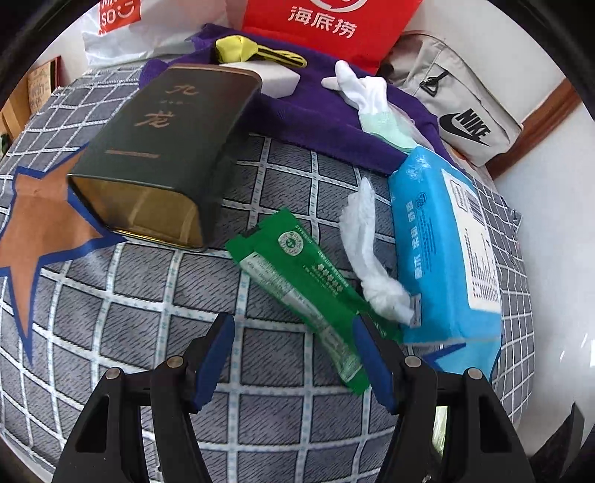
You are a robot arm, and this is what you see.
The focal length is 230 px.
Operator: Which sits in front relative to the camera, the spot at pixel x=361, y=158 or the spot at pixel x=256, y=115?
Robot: the spot at pixel x=256, y=115
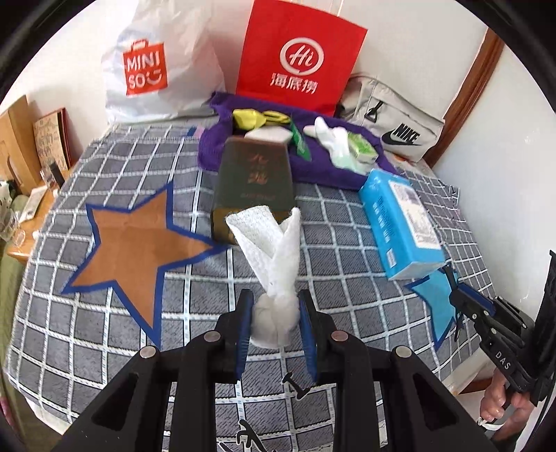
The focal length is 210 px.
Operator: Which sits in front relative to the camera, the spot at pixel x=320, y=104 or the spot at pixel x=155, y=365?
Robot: the spot at pixel x=155, y=365
